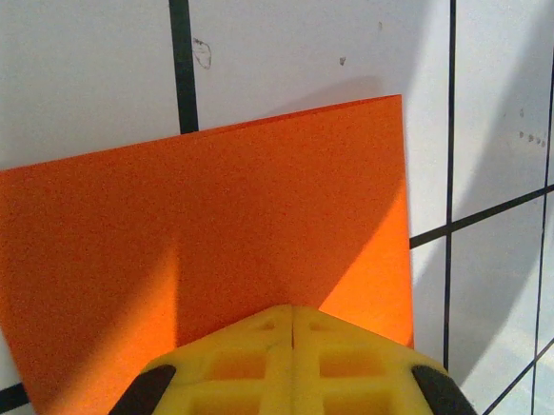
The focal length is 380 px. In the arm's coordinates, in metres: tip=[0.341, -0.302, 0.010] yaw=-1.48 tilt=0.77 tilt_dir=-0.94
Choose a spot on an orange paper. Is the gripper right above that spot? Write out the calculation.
Orange paper: at (122, 253)
Where the gripper would land: (284, 324)
Gap right in the image ≈ -0.039 m
Gap up in the image ≈ 0.026 m
Image right, in the arm's axes = (cos(yaw), sin(yaw)) = (cos(-1.48), sin(-1.48)) = (0.091, -0.996)
Image up, in the arm's axes = (-sin(yaw), cos(yaw)) = (0.996, 0.091)
Move = gap right * image right + gap up * image up = -0.039 * (0.091, -0.996) + 0.026 * (0.996, 0.091) = (0.022, 0.041) m
New position = tip + move = (0.341, -0.302) + (0.022, 0.041) = (0.363, -0.261) m
Distance to move = sqrt(0.022^2 + 0.041^2) = 0.047 m
Lined up (within 0.02 m)? 0.047 >= 0.02, so no
